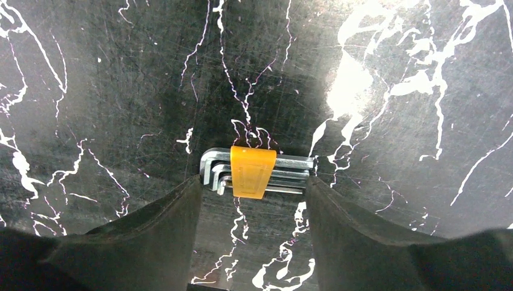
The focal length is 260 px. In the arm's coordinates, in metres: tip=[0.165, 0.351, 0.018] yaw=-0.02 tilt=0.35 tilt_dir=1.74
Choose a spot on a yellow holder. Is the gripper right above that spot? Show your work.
Yellow holder: at (251, 160)
Going straight down, the gripper lands at: (243, 179)
Error right in the picture: about 0.006 m
Error up in the picture: about 0.016 m
Picture right, in the arm's axes = (cos(yaw), sin(yaw)) = (cos(-0.02), sin(-0.02)) = (1.000, -0.020)
Picture up, in the arm's axes = (-sin(yaw), cos(yaw)) = (0.020, 1.000)
Move = error right * picture right + error up * picture up = 0.006 * (1.000, -0.020) + 0.016 * (0.020, 1.000) = (0.006, 0.016) m
Goal = tip + move = (0.165, 0.351) + (0.006, 0.016) = (0.171, 0.367) m
Length of the move = sqrt(0.006^2 + 0.016^2) = 0.017 m
Lined up (within 0.02 m)? 0.017 < 0.02, so yes
